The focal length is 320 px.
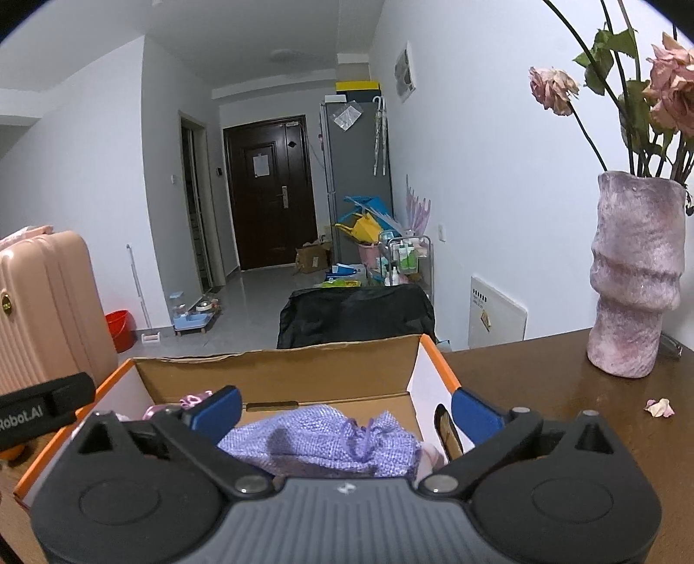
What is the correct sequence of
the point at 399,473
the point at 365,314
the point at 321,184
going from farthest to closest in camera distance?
the point at 321,184 → the point at 365,314 → the point at 399,473

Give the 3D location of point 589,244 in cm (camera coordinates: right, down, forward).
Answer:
(54.7, -15.5, 57.1)

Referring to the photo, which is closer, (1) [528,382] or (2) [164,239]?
(1) [528,382]

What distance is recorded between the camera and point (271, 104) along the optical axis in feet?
12.01

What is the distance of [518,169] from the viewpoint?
79.9 centimetres

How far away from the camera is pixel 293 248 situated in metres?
4.51

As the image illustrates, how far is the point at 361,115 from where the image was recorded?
2369 millimetres

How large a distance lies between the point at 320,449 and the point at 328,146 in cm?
273.7

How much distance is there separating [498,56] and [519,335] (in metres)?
0.91

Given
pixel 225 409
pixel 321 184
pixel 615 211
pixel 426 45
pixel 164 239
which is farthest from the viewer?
pixel 321 184

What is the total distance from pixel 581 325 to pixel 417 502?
80.5 centimetres

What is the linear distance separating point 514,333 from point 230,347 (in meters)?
1.90

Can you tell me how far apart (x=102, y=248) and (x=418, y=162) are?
8.390ft

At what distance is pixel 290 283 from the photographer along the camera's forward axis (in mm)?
3566

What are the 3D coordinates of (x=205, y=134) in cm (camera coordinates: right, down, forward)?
(-172.5, -216.1, 319.8)

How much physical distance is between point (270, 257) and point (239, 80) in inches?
102.08

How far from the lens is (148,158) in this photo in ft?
6.60

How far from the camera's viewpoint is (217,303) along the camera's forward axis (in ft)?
9.43

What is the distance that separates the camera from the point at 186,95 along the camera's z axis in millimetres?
2572

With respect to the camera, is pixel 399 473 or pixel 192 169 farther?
pixel 192 169

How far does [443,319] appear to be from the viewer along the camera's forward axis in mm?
1707

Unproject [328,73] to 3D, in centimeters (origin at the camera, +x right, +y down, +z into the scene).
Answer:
(-26.0, -313.3, 336.5)

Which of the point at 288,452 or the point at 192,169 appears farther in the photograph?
the point at 192,169
